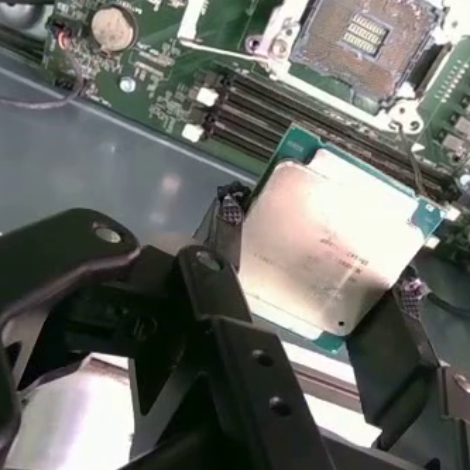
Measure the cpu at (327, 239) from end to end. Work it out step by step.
Physical size: about 4.8 cm
Opposite edges: (282, 323), (369, 165)
Size in the image = sqrt((369 - 282)^2 + (323 - 165)^2) = 180 px
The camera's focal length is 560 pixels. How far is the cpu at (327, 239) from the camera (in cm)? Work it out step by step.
Depth = focal length * physical size / size in the image = 560 * 4.8 / 180 = 14.9 cm
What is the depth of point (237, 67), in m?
0.284
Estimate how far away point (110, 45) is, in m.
0.274
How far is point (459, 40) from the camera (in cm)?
27.4
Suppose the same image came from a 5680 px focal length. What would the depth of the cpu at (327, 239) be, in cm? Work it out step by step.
Depth = focal length * physical size / size in the image = 5680 * 4.8 / 180 = 151.5 cm
